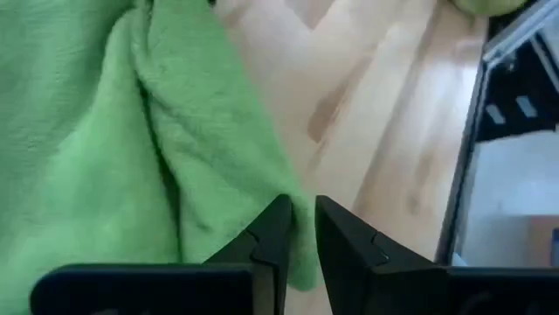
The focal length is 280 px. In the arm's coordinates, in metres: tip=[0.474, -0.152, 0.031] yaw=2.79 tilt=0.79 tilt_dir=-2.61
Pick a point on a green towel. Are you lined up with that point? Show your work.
Green towel: at (125, 87)
Going straight down, the gripper lands at: (262, 213)
Gap right in the image ≈ -0.065 m
Gap up in the image ≈ 0.053 m
Image right, in the arm's axes = (cos(yaw), sin(yaw)) = (cos(2.79), sin(2.79)) = (-0.939, 0.344)
Image up, in the arm's axes = (-sin(yaw), cos(yaw)) = (-0.344, -0.939)
Move = gap right × image right + gap up × image up = -0.065 × (-0.939, 0.344) + 0.053 × (-0.344, -0.939) = (0.043, -0.072) m
Target = tip + move = (0.474, -0.152) + (0.043, -0.072) = (0.517, -0.224) m
Distance to move = √(0.043² + (-0.072)²) = 0.084 m
Lined up (within 0.02 m)? 0.084 ≥ 0.02, so no
